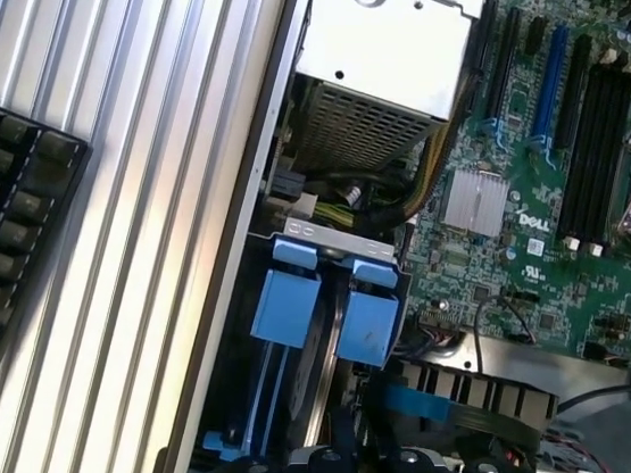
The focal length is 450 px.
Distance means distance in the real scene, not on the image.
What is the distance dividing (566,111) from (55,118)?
1.205ft

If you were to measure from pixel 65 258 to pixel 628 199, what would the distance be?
41.7cm

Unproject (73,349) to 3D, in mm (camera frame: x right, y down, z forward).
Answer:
(-164, 76, 301)

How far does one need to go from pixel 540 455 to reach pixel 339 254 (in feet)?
0.63

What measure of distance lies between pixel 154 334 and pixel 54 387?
0.07 meters

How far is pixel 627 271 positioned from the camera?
344mm

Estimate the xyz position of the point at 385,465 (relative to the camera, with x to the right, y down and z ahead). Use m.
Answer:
(0.018, 0.059, 0.113)

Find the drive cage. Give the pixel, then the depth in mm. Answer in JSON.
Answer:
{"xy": [331, 234], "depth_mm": 171}

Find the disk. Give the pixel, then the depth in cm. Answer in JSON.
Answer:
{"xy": [365, 317], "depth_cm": 17.1}

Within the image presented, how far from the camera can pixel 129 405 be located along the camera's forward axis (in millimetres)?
307

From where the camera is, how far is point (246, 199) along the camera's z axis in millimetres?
153

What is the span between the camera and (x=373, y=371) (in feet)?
0.59

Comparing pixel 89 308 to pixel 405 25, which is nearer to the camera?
pixel 405 25

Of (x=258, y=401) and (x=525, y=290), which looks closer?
(x=258, y=401)

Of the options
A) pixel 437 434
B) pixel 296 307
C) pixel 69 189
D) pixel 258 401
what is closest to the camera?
pixel 296 307

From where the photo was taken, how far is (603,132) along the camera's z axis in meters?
0.34

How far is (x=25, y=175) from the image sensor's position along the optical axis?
0.889 ft

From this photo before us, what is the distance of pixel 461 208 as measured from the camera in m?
0.31

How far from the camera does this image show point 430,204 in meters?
0.32
